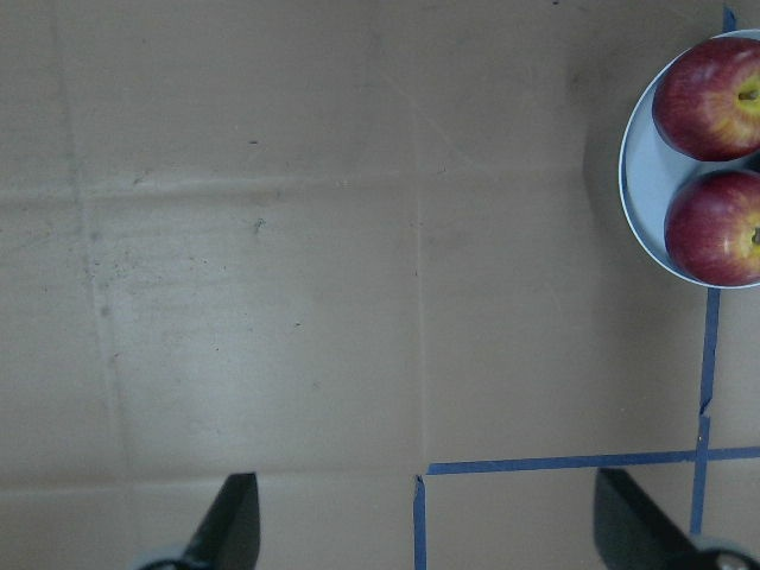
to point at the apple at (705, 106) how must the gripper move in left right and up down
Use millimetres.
Right by 184 millimetres / up by 149 millimetres.

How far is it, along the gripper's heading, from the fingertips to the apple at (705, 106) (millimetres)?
194 millimetres.

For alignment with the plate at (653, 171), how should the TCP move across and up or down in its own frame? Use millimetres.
Right by 185 millimetres / up by 117 millimetres.

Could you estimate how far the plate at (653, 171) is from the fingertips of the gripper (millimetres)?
339 millimetres.

